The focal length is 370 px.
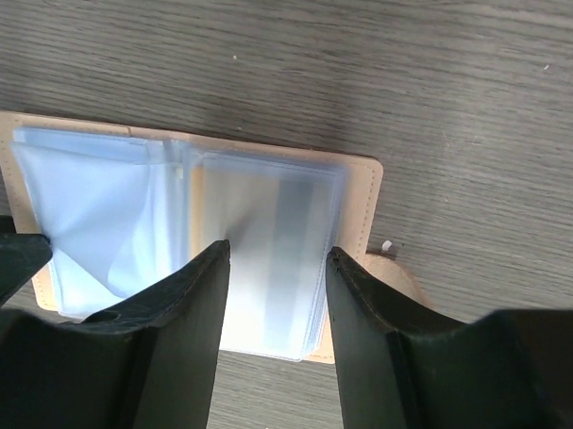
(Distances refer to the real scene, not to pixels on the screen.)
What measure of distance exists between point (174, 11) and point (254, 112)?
45 mm

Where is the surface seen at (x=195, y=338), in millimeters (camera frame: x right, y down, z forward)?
(-23, 32, 95)

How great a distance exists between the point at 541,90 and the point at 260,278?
0.128 metres

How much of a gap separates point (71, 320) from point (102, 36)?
14.5 cm

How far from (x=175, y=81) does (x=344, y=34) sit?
0.065 meters

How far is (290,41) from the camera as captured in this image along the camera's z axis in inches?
5.06

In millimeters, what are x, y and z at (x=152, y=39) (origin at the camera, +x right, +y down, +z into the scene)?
(-49, -65, 134)

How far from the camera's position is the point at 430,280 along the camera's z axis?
0.524ft

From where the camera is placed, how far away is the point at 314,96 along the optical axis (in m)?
0.135

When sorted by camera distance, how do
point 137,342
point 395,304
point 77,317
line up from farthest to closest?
point 77,317
point 395,304
point 137,342

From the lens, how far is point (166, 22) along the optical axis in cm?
13.1

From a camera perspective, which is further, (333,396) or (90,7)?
(333,396)

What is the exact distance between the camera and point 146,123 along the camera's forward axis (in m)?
0.147

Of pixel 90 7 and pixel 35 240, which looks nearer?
pixel 90 7

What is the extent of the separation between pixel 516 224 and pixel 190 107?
13.6 centimetres

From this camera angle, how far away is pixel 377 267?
158mm

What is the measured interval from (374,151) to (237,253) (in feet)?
0.235

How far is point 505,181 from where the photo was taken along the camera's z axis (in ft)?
0.455

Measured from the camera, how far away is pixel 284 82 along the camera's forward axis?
13.4 cm

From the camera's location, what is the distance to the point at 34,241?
0.525 ft

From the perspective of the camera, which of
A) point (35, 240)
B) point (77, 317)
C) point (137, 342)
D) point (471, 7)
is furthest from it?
point (77, 317)

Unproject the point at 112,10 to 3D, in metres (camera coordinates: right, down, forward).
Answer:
(-0.063, -0.074, 0.132)
